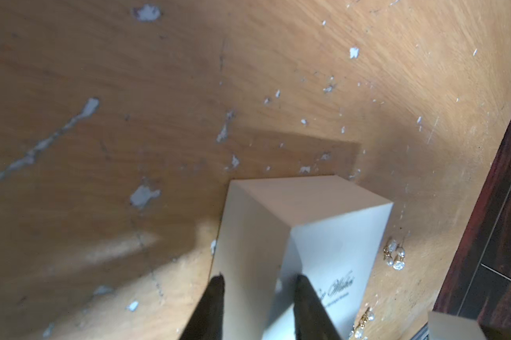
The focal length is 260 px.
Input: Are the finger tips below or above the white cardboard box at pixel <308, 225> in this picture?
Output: below
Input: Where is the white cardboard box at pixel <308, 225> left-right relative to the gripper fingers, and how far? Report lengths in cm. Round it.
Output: right by 2
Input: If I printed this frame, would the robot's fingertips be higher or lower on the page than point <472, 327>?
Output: higher
